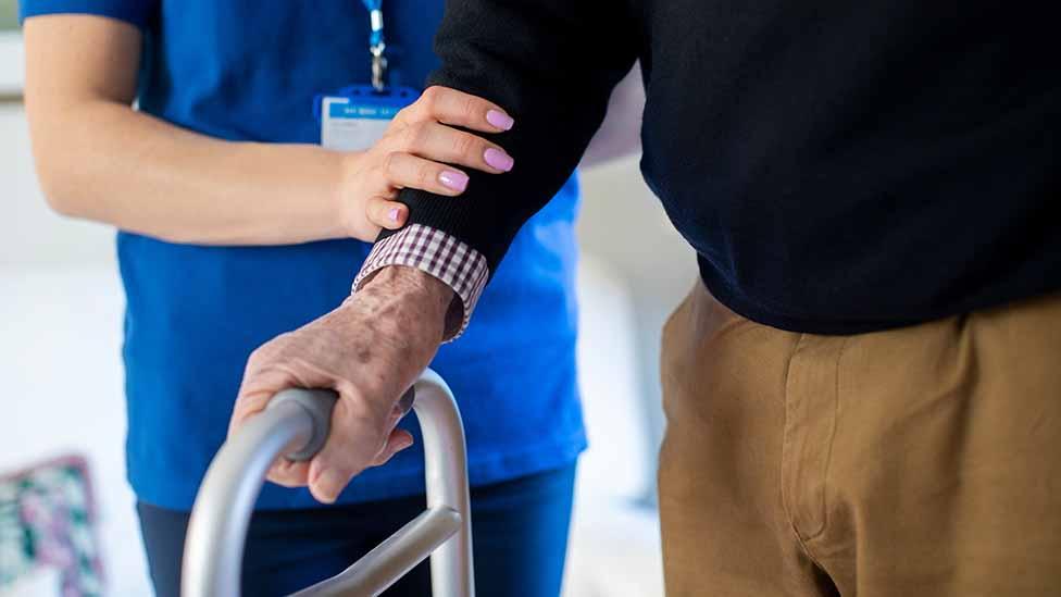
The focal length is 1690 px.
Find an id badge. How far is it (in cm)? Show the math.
Location: (359, 115)
Edges: (321, 132), (416, 91)
Span in the image = sqrt((416 - 321)^2 + (132 - 91)^2) = 103 px
True span ≈ 8.1 cm
Depth = focal length * true span / span in the image = 1690 * 8.1 / 103 = 132.9 cm
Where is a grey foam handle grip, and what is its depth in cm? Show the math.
Location: (322, 414)
Edges: (266, 407), (414, 398)
Span in the image = sqrt((414 - 266)^2 + (407 - 398)^2) = 148 px
True span ≈ 8.3 cm
Depth = focal length * true span / span in the image = 1690 * 8.3 / 148 = 94.8 cm
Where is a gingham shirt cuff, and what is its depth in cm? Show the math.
Location: (433, 263)
Edges: (376, 243), (485, 285)
Span in the image = sqrt((485 - 376)^2 + (285 - 243)^2) = 117 px
True span ≈ 7.6 cm
Depth = focal length * true span / span in the image = 1690 * 7.6 / 117 = 109.8 cm
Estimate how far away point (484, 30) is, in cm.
115.1
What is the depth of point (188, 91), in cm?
130.9
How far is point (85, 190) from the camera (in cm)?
129.2
